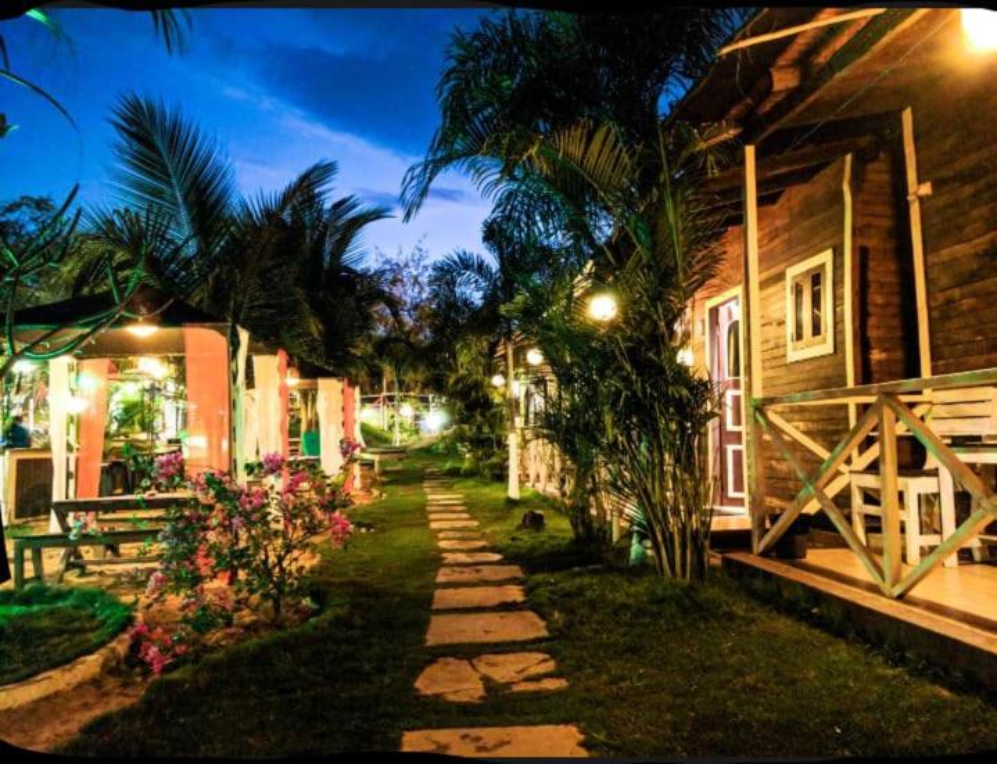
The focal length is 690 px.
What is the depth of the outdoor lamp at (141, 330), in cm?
582.8
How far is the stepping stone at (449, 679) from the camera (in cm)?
339.5
